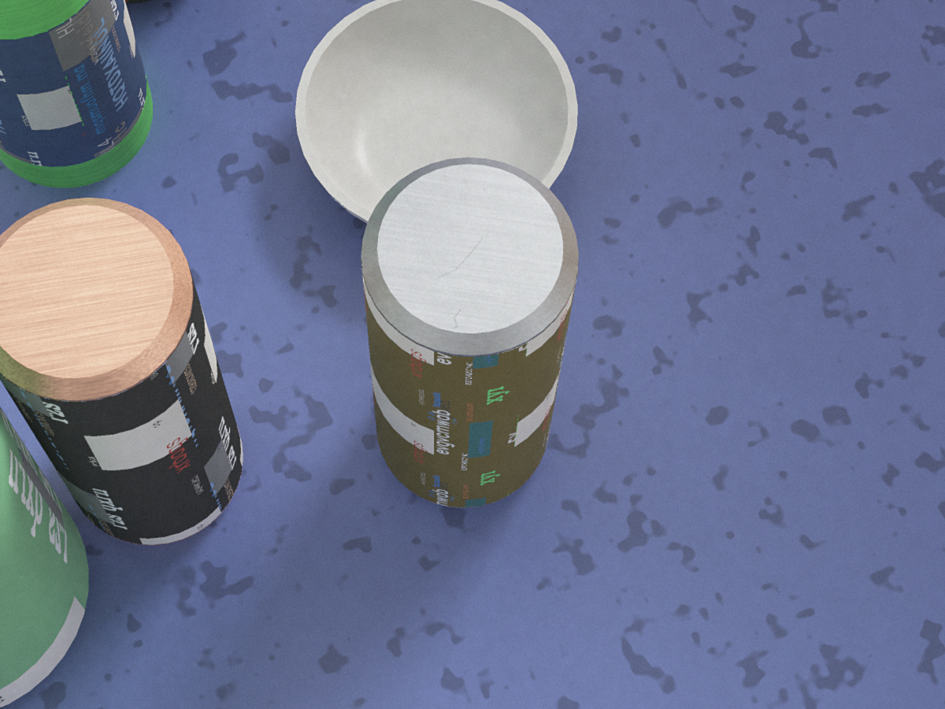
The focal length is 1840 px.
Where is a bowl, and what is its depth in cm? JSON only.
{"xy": [431, 96], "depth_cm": 60.8}
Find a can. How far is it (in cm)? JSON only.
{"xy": [117, 369], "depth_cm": 43.2}
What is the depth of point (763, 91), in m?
0.616
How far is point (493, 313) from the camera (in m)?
0.439
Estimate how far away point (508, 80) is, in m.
0.605
